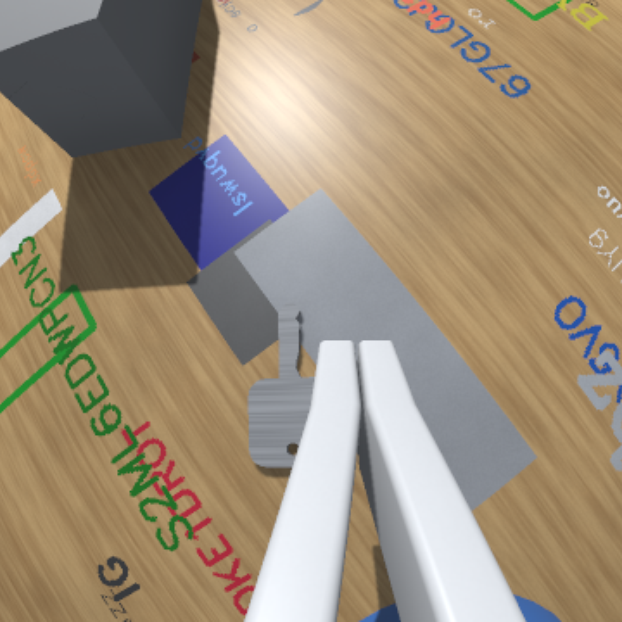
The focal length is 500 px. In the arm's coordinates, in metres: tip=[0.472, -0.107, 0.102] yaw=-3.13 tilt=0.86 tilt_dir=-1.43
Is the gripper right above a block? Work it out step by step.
Block: pixel (94, 68)
Spot straight below the gripper: (362, 391)
Offset right in the image ≈ -0.080 m
Offset up in the image ≈ 0.099 m
Image right, in the arm's axes = (cos(yaw), sin(yaw)) = (cos(-3.13), sin(-3.13)) = (-1.000, -0.012)
Image up, in the arm's axes = (-sin(yaw), cos(yaw)) = (0.012, -1.000)
Move = offset right × image right + offset up × image up = -0.080 × (-1.000, -0.012) + 0.099 × (0.012, -1.000) = (0.081, -0.098) m
Target = tip + move = (0.472, -0.107) + (0.081, -0.098) = (0.553, -0.205) m
Distance to move = √(0.081² + (-0.098)²) = 0.127 m
Lined up (within 0.02 m)? 0.127 ≥ 0.02, so no
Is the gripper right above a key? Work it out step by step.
Key: pixel (280, 399)
Spot straight below the gripper: (362, 391)
Offset right in the image ≈ -0.025 m
Offset up in the image ≈ -0.003 m
Image right, in the arm's axes = (cos(yaw), sin(yaw)) = (cos(-3.13), sin(-3.13)) = (-1.000, -0.012)
Image up, in the arm's axes = (-sin(yaw), cos(yaw)) = (0.012, -1.000)
Move = offset right × image right + offset up × image up = -0.025 × (-1.000, -0.012) + (-0.003) × (0.012, -1.000) = (0.025, 0.003) m
Target = tip + move = (0.472, -0.107) + (0.025, 0.003) = (0.497, -0.104) m
Distance to move = √(0.025² + 0.003²) = 0.025 m
Lined up (within 0.02 m)? 0.025 ≥ 0.02, so no
